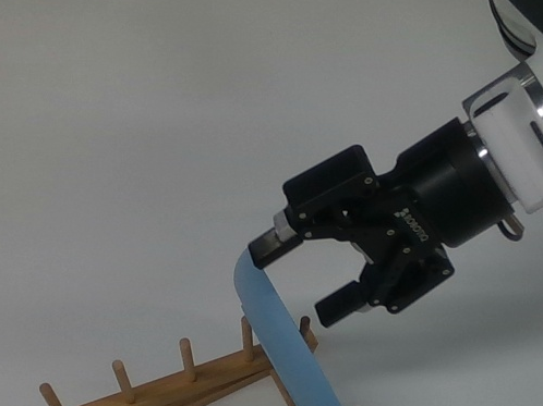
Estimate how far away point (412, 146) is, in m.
0.643
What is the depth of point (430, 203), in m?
0.624
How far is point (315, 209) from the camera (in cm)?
61.8
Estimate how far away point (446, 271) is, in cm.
70.4
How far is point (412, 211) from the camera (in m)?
0.650
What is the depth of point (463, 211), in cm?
62.7
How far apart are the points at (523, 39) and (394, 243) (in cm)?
17.2
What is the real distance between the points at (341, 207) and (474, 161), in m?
0.096
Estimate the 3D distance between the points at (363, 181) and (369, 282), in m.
0.117
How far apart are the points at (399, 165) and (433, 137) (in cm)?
2.9
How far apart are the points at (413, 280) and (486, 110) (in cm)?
17.3
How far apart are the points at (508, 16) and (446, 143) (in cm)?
10.4
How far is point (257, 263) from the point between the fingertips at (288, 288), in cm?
4.9
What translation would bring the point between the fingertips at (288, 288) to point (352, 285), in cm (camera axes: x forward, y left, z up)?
2.8, -4.7, 0.4
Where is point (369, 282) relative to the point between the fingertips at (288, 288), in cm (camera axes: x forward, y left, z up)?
2.4, -5.9, 0.6
